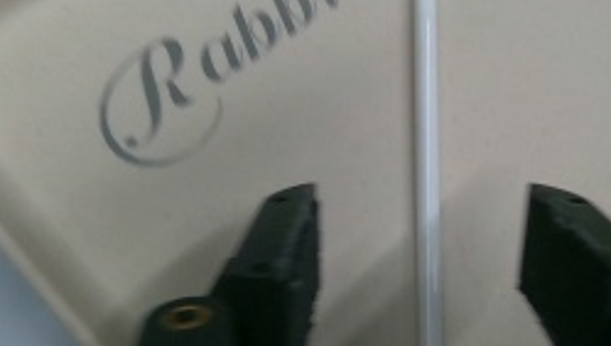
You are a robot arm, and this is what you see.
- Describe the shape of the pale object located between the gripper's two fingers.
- It is long, thin and straight, like a slender rod.
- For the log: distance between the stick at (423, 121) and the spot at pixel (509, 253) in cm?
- 4.1 cm
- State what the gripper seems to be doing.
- The gripper seems to be lining up its open fingers on either side of a thin pale rod, probably to grasp it.
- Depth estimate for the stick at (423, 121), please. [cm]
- 14.0 cm
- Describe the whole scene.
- Two dark gripper fingers are open over a pale beige surface with a raised edge at the lower left, and a thin whitish rod runs vertically between them. Decorative grey lettering that begins with "Rabb" is printed on the surface at the upper left, with a curved line sweeping around its first letter. The picture is somewhat blurry, and soft shadows fall near the fingers.
